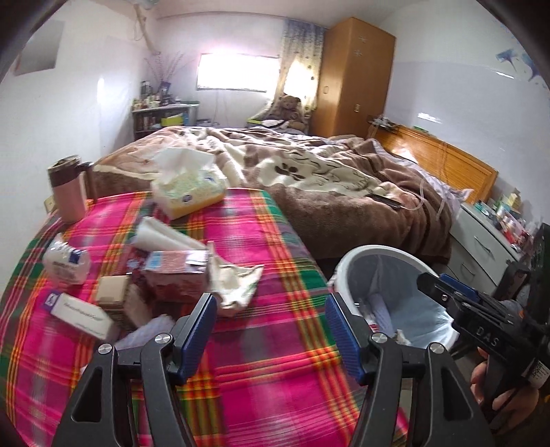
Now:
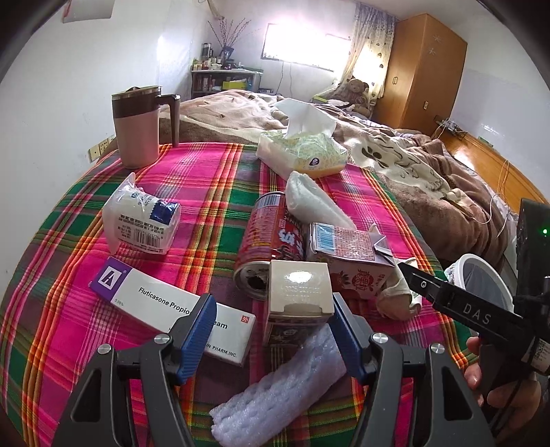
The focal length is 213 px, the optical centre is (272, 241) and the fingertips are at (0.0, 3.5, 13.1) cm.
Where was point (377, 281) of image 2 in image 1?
[199, 286]
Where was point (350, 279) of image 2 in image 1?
[181, 287]
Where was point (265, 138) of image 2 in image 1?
[154, 186]
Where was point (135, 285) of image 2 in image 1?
[63, 301]
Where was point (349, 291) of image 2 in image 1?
[186, 296]
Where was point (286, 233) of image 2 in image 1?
[133, 261]
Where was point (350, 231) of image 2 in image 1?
[176, 253]
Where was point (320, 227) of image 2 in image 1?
[154, 253]
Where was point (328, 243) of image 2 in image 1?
[155, 263]
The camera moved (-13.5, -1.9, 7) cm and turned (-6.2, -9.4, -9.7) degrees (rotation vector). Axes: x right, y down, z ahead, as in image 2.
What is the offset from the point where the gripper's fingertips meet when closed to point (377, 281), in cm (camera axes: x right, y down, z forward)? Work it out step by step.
Same point in image 1: (199, 286)
Lens distortion: too large to triangulate
Estimated depth ≈ 15.8 cm
Right of the camera ≈ 8.7 cm
Down from the camera ≈ 3.3 cm
Offset = (right, down, depth) - fingertips = (8.7, 3.3, 15.8) - (0.0, 3.5, 13.1) = (8.7, -0.2, 2.7) cm
Between the fingers? no
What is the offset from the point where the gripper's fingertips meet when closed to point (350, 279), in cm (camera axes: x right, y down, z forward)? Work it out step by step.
Same point in image 1: (181, 287)
Lens distortion: too large to triangulate
Estimated depth ≈ 16.0 cm
Right of the camera ≈ 6.2 cm
Down from the camera ≈ 3.0 cm
Offset = (right, down, depth) - fingertips = (6.2, 3.0, 16.0) - (0.0, 3.5, 13.1) = (6.2, -0.5, 2.9) cm
Between the fingers? no
